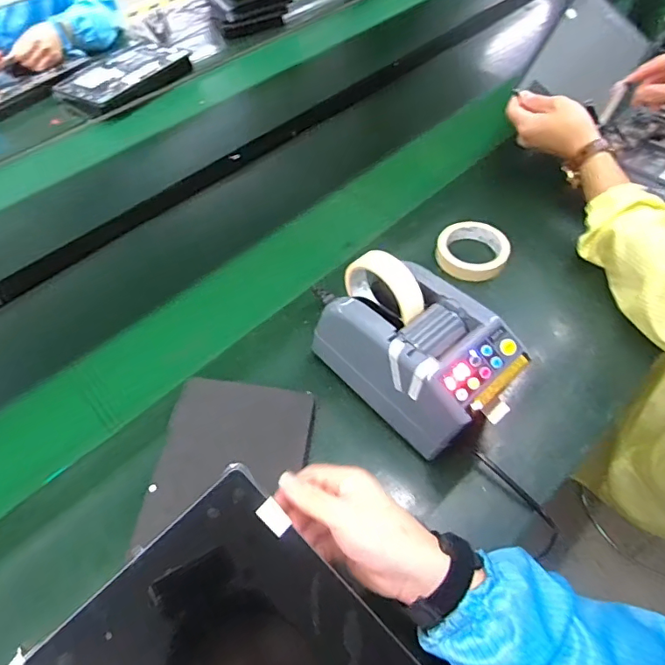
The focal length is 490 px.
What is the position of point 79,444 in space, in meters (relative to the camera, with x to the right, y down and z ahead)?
(-0.382, 0.168, 0.742)

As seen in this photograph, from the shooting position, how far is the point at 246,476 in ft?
1.19

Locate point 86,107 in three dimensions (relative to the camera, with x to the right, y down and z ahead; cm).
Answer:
(-49.2, -45.0, 98.2)

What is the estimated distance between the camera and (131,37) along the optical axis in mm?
1207

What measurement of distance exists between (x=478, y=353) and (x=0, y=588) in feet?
1.69

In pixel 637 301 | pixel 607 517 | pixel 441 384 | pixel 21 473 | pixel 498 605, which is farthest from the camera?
pixel 607 517

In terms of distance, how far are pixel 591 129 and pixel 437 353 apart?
1.465 feet

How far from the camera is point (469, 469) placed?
54.1 cm

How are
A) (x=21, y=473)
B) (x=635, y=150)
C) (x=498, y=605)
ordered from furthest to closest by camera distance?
(x=635, y=150)
(x=21, y=473)
(x=498, y=605)

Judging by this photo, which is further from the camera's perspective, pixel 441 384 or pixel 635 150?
pixel 635 150

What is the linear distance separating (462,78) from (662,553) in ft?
3.79

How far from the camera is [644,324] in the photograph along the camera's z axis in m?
0.59

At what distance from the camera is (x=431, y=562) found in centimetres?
35.0

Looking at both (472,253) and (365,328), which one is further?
(472,253)

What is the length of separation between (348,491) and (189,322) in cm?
38.4

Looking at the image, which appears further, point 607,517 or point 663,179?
point 607,517

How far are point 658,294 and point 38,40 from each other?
1267 mm

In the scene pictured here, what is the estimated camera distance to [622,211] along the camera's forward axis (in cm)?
62.7

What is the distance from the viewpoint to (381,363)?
48.9 centimetres

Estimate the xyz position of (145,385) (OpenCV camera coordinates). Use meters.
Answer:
(-0.239, 0.068, 0.630)

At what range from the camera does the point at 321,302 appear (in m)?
0.61

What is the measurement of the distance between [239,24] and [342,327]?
101.6cm

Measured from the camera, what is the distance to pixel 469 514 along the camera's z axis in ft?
1.70
